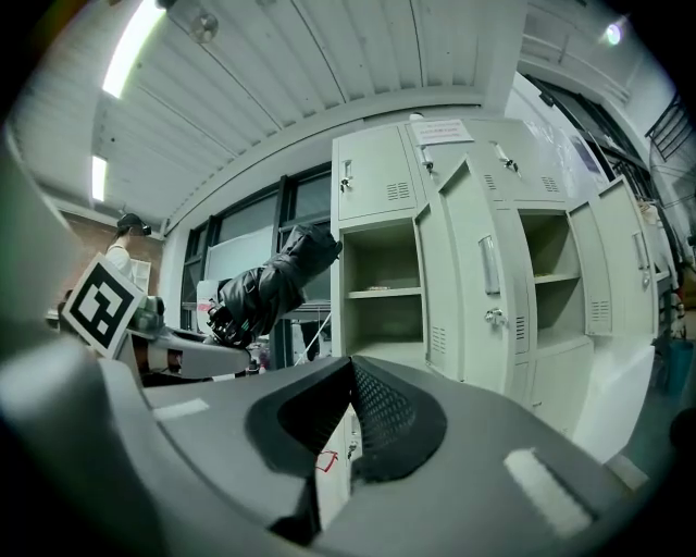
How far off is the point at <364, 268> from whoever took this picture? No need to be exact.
35 inches
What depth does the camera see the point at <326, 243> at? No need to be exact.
9 inches
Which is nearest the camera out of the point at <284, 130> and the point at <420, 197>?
the point at <420, 197>
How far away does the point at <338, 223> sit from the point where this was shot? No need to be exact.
21 inches
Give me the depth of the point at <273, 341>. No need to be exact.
52 inches
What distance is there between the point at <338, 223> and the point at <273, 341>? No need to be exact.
49 inches
